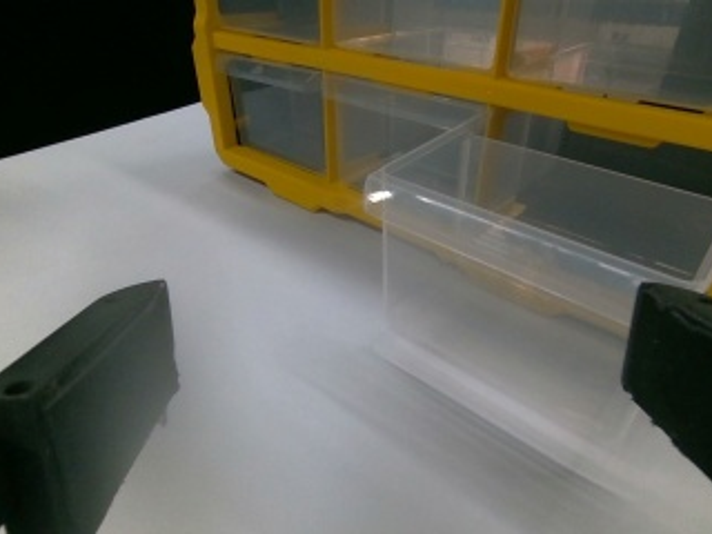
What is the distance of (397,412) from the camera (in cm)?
22.4

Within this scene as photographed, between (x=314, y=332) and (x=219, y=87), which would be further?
(x=219, y=87)

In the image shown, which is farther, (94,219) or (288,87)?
(94,219)

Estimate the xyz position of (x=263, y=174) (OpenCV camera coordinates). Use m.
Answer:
(-0.077, -0.076, 0.400)

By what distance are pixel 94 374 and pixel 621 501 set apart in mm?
201

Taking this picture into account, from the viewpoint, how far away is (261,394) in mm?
233

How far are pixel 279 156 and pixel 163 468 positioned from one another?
0.869ft

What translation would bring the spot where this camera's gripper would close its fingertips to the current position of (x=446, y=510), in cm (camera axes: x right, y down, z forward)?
(2.7, 8.8, 7.4)

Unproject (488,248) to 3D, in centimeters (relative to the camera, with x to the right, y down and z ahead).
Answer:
(4.7, -0.7, 17.2)

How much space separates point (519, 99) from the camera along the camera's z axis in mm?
237

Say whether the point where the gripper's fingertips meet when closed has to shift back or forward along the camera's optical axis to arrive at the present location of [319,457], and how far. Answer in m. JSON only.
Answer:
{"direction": "forward", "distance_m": 0.093}

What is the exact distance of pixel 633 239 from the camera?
23.7 cm

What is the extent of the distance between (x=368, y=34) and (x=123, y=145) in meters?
0.329

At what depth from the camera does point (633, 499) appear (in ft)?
0.621

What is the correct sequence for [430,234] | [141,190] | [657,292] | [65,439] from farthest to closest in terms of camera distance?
1. [141,190]
2. [430,234]
3. [657,292]
4. [65,439]

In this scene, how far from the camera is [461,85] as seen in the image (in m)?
0.256

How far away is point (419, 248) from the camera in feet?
0.682

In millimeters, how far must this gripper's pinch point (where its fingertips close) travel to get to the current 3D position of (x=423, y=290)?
123

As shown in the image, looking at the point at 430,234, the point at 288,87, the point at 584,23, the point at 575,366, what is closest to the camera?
the point at 430,234

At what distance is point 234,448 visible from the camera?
8.26 inches

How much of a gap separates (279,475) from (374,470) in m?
0.040

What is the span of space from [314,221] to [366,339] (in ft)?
0.442

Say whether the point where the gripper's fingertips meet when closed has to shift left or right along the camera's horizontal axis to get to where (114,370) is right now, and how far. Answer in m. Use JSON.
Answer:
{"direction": "left", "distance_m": 0.044}

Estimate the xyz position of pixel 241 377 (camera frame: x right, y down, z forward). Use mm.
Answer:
(-58, 55, 243)

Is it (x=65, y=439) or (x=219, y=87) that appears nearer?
(x=65, y=439)

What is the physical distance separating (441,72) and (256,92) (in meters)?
0.178

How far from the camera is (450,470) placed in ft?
0.656
